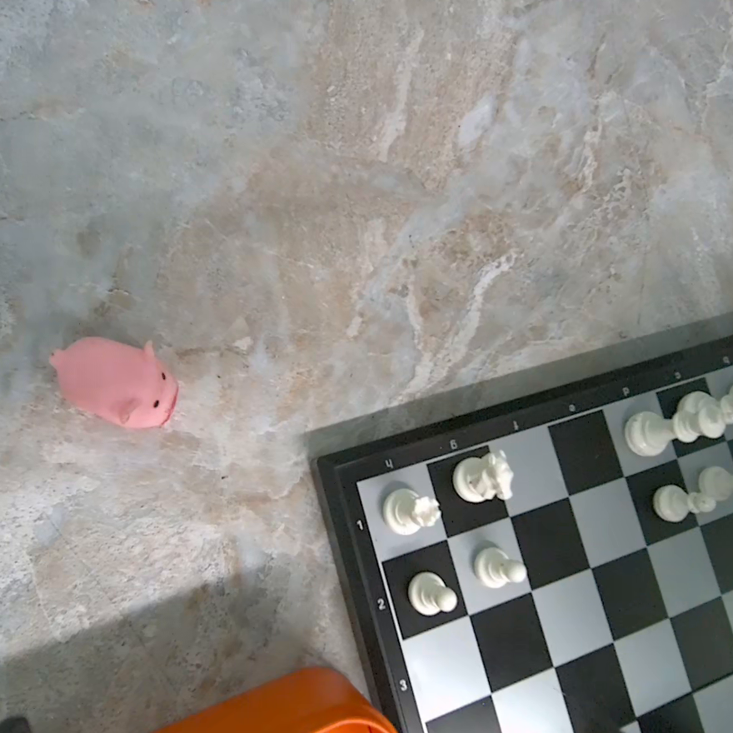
1. The pink pig toy, length end to end?
Best guess, 4.6 centimeters.
